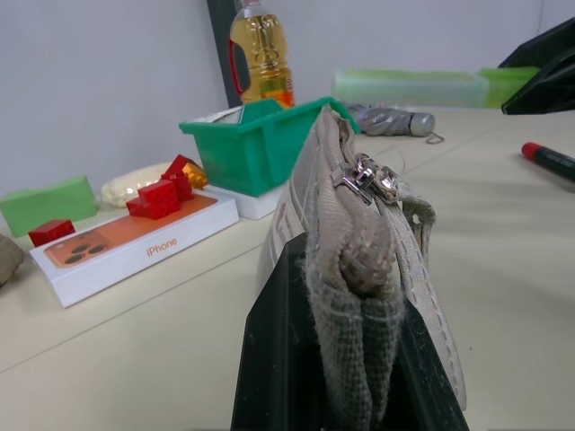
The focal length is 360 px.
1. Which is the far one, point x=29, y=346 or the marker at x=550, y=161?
marker at x=550, y=161
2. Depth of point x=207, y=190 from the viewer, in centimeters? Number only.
42.2
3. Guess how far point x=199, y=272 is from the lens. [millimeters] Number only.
298
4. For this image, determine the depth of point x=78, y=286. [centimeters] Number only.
28.4
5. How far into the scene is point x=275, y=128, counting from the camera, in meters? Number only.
0.359
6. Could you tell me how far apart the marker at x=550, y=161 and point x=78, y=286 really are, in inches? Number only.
17.7
